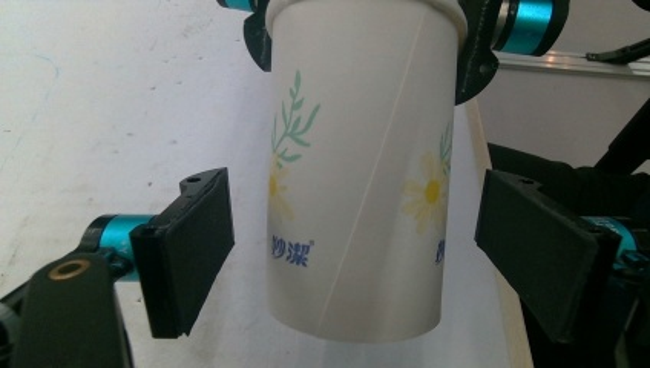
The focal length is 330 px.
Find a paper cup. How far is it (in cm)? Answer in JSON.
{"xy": [367, 51], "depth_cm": 6.7}
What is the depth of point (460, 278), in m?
0.170
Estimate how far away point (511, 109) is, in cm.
95.4
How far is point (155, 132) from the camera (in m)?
0.223
